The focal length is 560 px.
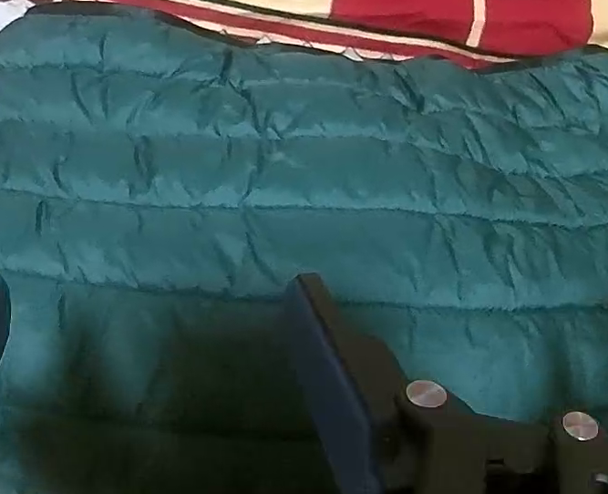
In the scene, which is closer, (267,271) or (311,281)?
(311,281)

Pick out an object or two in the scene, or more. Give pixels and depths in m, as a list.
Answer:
- dark green quilted puffer garment [316,211]: 0.214 m

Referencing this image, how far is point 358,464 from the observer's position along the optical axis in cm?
8.3

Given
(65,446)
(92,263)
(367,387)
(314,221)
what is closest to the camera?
(367,387)

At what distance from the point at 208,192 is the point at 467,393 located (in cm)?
12.1

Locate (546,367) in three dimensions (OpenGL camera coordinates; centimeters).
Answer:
(9.3, -4.7, -19.5)

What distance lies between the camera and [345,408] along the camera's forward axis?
0.298 ft

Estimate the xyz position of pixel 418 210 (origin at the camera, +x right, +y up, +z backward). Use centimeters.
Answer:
(4.7, 1.3, -22.4)

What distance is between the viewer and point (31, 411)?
16.0 cm

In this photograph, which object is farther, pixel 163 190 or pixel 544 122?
pixel 544 122

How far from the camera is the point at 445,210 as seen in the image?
22.6 cm

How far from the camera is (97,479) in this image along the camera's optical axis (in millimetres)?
160

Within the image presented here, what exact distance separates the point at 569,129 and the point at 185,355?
26.0 cm

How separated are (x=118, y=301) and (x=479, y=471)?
0.139 m

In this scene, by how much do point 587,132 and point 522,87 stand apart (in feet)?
0.169

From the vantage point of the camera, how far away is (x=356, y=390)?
0.296 feet

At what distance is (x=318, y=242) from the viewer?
205 mm

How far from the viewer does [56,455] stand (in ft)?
0.521
